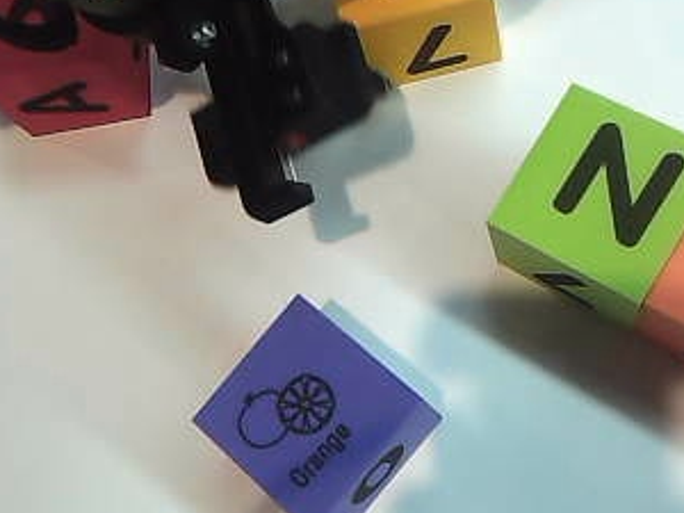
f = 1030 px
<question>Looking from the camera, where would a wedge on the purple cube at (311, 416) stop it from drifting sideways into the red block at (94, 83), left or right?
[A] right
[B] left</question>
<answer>B</answer>
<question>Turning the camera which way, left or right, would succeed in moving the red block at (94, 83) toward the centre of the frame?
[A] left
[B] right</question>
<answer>A</answer>
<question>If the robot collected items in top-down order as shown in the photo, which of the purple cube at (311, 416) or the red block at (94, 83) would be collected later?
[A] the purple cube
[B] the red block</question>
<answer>A</answer>
